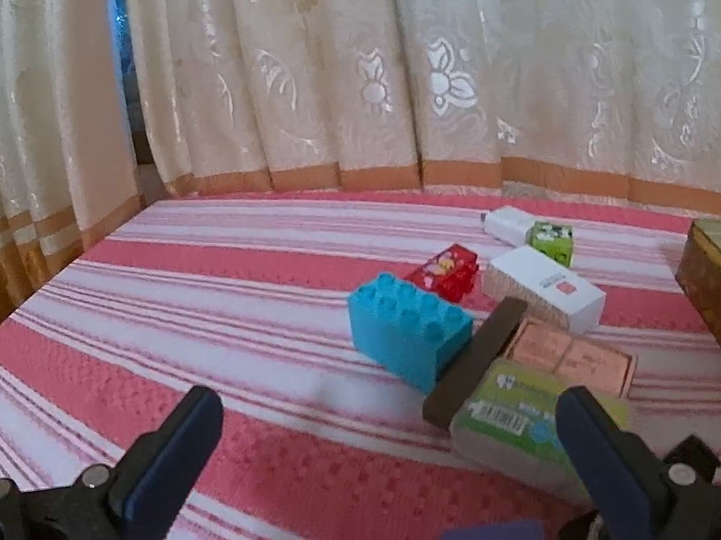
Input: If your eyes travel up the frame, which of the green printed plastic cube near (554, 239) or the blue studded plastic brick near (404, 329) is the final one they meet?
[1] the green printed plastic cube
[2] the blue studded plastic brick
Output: 1
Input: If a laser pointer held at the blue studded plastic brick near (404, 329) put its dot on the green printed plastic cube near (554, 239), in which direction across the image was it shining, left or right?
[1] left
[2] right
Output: 2
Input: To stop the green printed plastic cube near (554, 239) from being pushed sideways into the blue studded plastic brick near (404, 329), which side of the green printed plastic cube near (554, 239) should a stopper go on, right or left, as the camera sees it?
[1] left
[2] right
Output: 1
